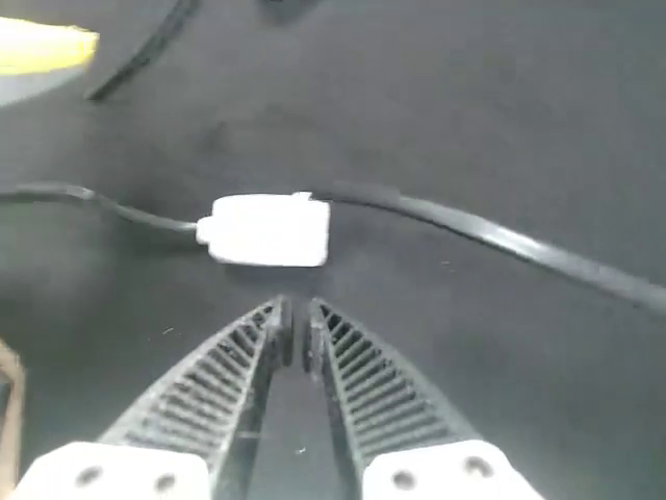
The actual length of the white plug at (251, 229) is close to 5.9 centimeters.
The distance from the camera to the white plug at (251, 229) comes out to 20.8 centimeters.
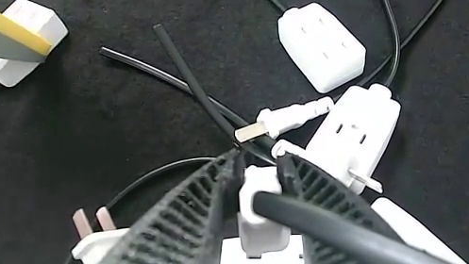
The distance from the camera to the white plug at (327, 54) comes out to 22.3 centimeters.
